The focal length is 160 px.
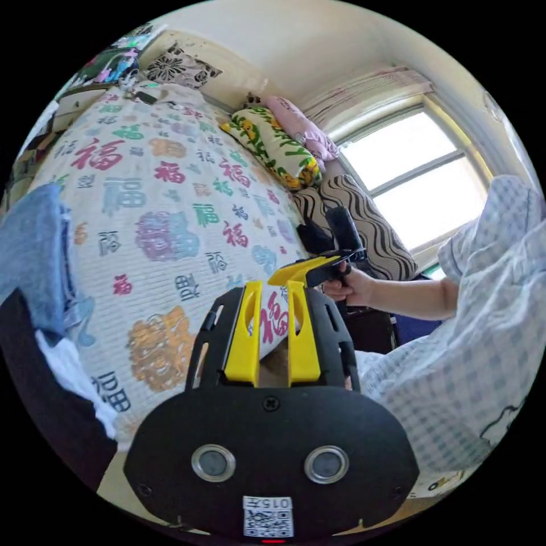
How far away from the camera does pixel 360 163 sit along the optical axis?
4.509 feet

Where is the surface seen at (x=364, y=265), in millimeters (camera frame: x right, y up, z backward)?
(708, 108, -1146)

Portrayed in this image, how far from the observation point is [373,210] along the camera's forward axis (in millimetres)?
1085

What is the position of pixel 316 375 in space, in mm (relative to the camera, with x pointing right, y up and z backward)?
(18, -41, -60)

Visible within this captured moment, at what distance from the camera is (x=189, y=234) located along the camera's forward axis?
0.439 m

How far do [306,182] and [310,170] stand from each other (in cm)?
16.0

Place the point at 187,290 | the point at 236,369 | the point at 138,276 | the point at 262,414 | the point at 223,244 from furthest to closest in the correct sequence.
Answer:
the point at 223,244
the point at 187,290
the point at 138,276
the point at 236,369
the point at 262,414

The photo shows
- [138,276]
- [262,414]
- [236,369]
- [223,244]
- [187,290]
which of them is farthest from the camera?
[223,244]

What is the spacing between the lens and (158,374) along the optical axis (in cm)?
25.2

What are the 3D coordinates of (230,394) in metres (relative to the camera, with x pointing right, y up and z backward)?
(-0.016, -0.042, -0.048)

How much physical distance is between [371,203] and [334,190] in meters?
0.335

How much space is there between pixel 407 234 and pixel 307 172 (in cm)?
119.3

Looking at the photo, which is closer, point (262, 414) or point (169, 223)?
point (262, 414)

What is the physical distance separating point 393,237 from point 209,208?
1275 mm

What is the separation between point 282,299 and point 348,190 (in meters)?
1.119

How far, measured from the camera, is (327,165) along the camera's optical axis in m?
1.292

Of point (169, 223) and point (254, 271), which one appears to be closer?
point (169, 223)

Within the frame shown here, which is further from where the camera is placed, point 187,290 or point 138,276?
point 187,290

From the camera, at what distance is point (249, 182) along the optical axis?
0.829 metres

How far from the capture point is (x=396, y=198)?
49.74 inches

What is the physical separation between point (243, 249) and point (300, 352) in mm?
561

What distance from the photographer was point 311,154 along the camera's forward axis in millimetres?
1057

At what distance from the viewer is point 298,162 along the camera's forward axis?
0.995 m
